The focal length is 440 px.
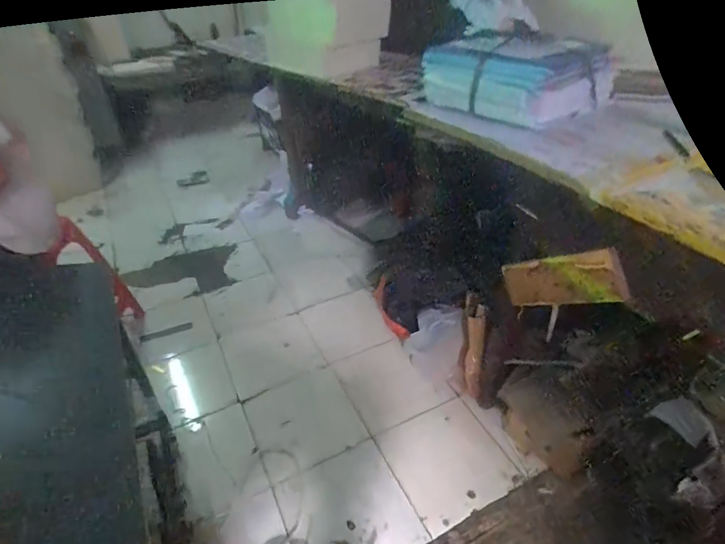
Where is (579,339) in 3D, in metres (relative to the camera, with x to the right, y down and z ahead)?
(0.532, 0.164, 1.068)

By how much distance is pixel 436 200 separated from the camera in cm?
118.6

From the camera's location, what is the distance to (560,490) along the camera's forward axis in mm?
1067

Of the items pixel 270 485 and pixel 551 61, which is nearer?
pixel 551 61

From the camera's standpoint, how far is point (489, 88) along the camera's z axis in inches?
33.68

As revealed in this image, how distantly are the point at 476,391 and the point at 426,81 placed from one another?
840 mm

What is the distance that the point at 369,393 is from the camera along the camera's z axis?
1.319m

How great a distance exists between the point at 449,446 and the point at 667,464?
0.503 meters

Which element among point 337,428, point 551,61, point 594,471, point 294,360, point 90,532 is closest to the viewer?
point 551,61

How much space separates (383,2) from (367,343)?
3.320ft

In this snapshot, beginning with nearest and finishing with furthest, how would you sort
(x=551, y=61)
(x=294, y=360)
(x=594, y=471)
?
(x=551, y=61) < (x=594, y=471) < (x=294, y=360)

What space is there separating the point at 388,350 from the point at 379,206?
71.1 centimetres

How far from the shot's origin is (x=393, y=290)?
54.43 inches

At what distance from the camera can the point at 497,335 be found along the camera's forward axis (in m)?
1.189

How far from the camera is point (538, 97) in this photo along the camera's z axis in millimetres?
816

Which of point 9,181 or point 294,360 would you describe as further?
point 294,360

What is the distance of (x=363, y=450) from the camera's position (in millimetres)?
1218

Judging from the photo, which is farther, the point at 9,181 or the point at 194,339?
the point at 194,339

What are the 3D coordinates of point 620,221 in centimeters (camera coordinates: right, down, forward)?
(54.0, -10.5, 91.3)

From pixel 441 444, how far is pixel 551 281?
1.953ft

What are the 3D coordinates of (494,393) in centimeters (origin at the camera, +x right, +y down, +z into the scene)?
(37.3, 34.1, 122.9)

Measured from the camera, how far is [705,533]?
0.874 metres

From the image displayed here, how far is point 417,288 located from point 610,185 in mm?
716
